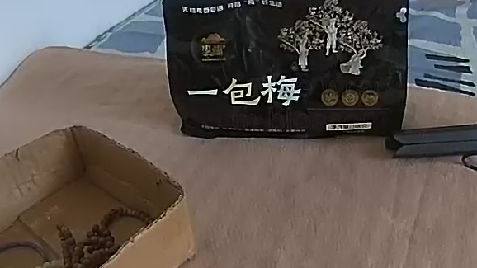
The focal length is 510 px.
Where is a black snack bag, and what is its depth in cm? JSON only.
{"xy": [279, 64], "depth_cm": 48.5}
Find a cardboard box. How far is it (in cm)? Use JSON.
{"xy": [68, 176], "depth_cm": 46.8}
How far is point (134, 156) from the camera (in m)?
0.40
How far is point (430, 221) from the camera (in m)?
0.41
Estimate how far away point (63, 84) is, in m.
0.65
